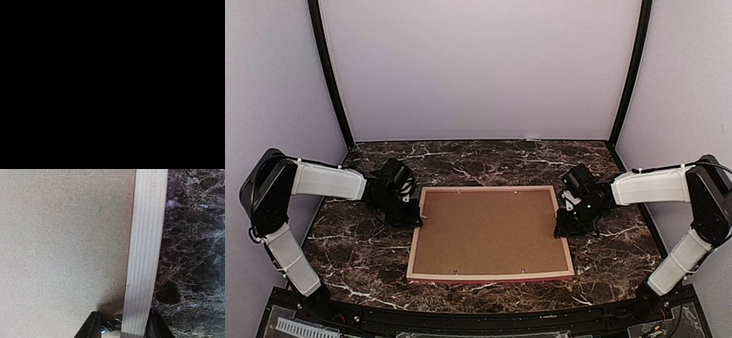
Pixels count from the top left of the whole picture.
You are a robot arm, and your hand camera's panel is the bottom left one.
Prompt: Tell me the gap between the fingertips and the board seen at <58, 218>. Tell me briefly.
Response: The Euclidean distance from the gripper fingertips to the board seen at <58, 218> is 75 mm.

